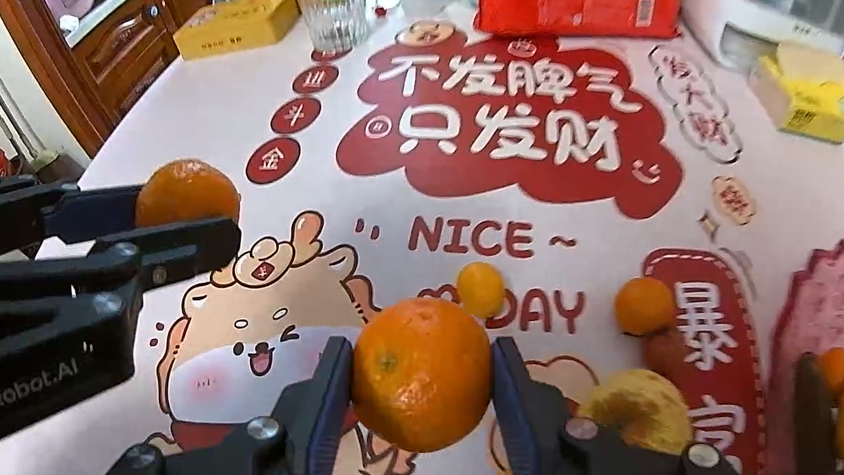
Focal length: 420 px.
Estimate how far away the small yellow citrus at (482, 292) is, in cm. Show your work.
Real span ~ 3.7 cm
Edge pixels: (466, 265), (495, 315)
Span in pixels = sqrt((495 - 466)**2 + (315 - 265)**2) = 58 px
Distance = focal length * real span / span in pixels = 420 * 3.7 / 58 = 26.8 cm
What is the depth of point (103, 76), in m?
1.009
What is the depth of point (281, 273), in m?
0.306
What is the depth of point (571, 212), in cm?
31.3
